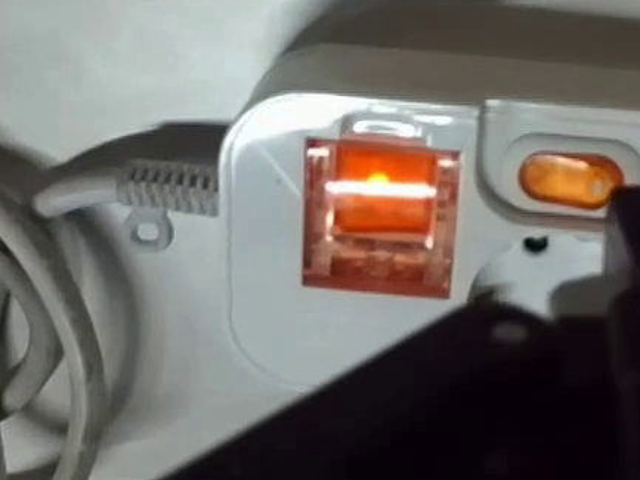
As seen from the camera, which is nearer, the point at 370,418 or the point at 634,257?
the point at 370,418

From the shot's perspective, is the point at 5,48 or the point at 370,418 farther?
the point at 5,48

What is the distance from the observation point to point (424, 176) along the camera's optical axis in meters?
0.231

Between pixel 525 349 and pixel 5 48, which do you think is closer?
pixel 525 349

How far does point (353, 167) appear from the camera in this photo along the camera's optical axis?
0.762 feet

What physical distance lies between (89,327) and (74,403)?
20 millimetres

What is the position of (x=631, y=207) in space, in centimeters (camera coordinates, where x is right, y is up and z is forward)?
(4.6, 0.5, 15.6)

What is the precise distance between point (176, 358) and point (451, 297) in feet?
0.315

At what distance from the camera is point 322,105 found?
228 millimetres

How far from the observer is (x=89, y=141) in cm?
28.1

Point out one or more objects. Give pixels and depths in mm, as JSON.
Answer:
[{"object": "large switch", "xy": [385, 213], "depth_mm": 236}]

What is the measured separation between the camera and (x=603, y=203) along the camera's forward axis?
0.743 feet

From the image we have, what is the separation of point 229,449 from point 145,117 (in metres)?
0.181

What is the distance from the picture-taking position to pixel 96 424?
0.955 ft

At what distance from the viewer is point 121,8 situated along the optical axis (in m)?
0.263

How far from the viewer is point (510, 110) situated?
223 millimetres

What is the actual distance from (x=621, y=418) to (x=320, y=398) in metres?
0.030

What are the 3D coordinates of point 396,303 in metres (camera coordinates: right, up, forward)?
(0.017, -0.014, 0.243)
